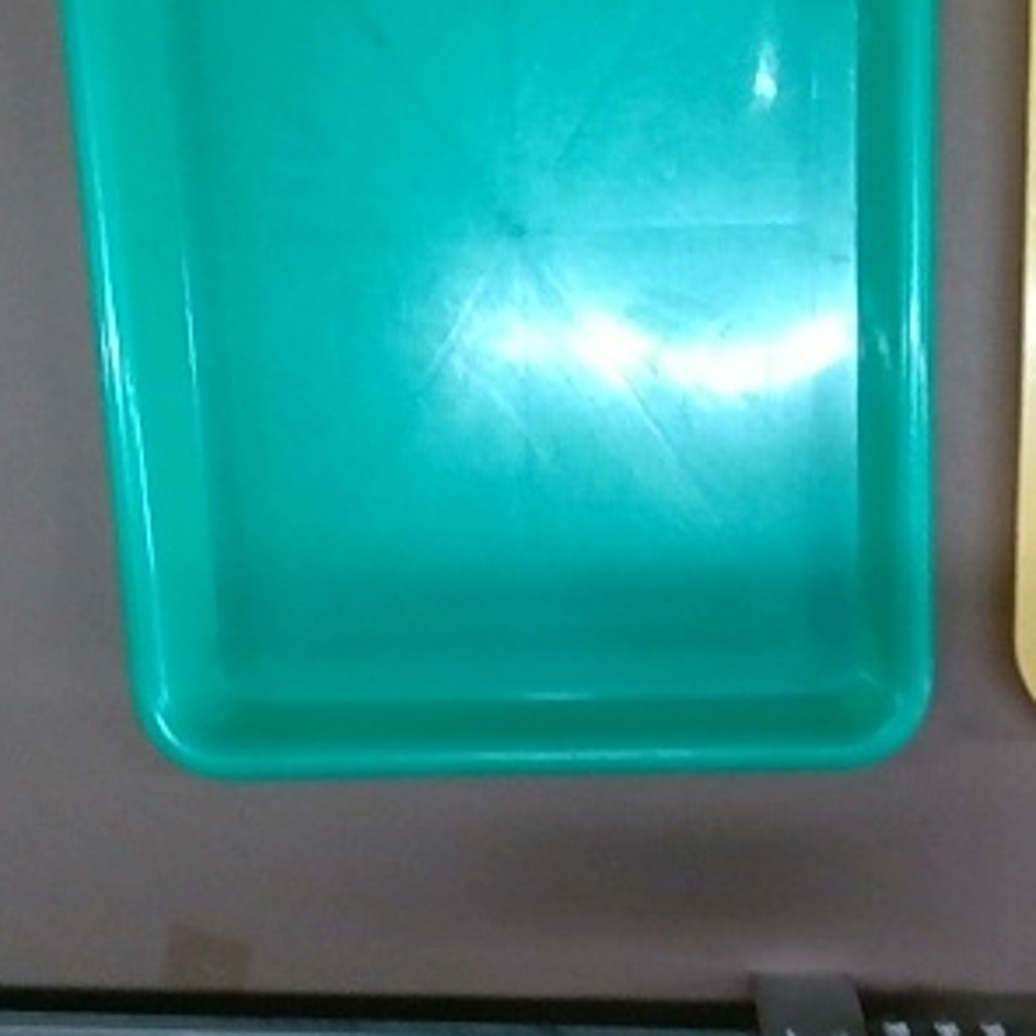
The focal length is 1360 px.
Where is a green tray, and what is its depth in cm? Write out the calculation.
Location: (509, 197)
Endpoints: (99, 325), (929, 325)
Apparent span = 929 − 99 = 830 px
True span ≈ 24.7 cm
Depth = focal length × true span ÷ apparent span = 1360 × 24.7 ÷ 830 = 40.5 cm
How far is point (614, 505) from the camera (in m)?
0.43
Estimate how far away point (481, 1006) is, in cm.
47.0
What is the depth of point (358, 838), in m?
0.46
